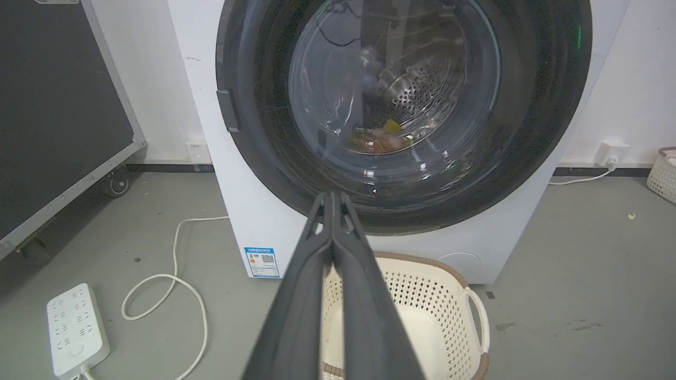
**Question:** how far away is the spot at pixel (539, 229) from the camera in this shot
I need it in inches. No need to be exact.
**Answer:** Approximately 32 in.

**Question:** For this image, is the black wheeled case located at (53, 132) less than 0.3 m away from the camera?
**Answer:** No.

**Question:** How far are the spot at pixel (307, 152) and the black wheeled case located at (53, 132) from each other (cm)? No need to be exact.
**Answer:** Approximately 84 cm.

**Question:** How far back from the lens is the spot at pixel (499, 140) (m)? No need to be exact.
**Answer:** Maybe 0.38 m.

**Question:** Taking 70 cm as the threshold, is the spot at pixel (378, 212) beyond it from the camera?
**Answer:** No.

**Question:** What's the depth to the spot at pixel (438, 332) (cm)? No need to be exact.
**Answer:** Close to 54 cm.

